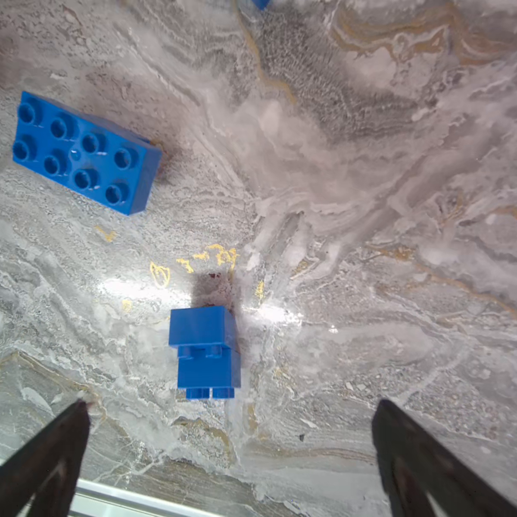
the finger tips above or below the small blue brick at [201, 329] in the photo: below
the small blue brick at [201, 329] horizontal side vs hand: left
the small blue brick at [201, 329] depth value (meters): 0.160
